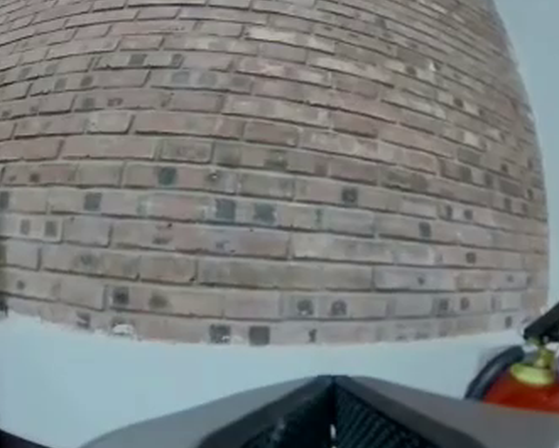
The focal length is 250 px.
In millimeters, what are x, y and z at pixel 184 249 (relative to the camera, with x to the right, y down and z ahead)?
(-177, 45, 467)

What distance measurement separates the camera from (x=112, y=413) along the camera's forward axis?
0.36 m

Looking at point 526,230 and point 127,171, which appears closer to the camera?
point 127,171

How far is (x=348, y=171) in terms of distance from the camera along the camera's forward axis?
1.736 ft

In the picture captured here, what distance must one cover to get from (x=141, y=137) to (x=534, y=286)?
1.13m

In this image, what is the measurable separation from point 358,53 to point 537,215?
0.76 meters

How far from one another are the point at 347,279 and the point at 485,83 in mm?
826

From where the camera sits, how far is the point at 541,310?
0.53 m

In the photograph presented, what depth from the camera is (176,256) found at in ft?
1.52

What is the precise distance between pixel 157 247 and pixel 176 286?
0.08 metres

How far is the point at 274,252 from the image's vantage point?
48.4cm

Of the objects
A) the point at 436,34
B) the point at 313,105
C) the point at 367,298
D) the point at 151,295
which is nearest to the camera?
the point at 151,295

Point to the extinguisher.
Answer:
[541,379]

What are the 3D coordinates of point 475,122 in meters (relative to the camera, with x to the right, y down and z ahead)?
(0.567, -0.319, 0.604)

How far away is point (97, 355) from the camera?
399 millimetres

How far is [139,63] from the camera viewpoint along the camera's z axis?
520 millimetres

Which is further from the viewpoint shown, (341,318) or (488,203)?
(488,203)

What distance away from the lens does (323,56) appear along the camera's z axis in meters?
0.57
